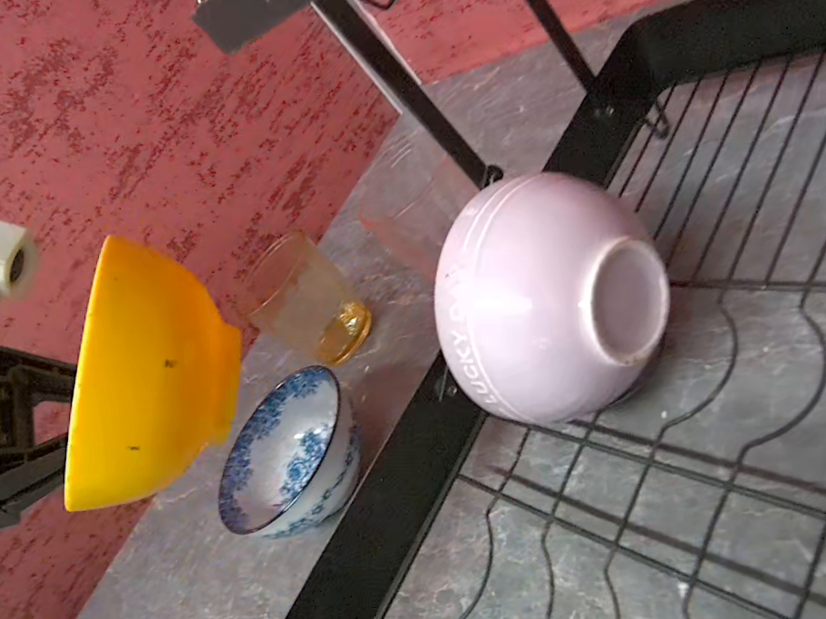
the on-screen vertical direction for getting the blue-and-white bowl near (290, 440) to the lilac bowl near (549, 304) is up
Measured against the lilac bowl near (549, 304), the blue-and-white bowl near (290, 440) falls to the left in the image.
The lilac bowl near (549, 304) lies, in relation to the yellow bowl near (157, 368), on the right side of it in the image.
the depth move for the blue-and-white bowl near (290, 440) to reach the lilac bowl near (549, 304), relative to the camera, is closer
Distance to the camera of the yellow bowl near (157, 368), compared with the blue-and-white bowl near (290, 440): closer.
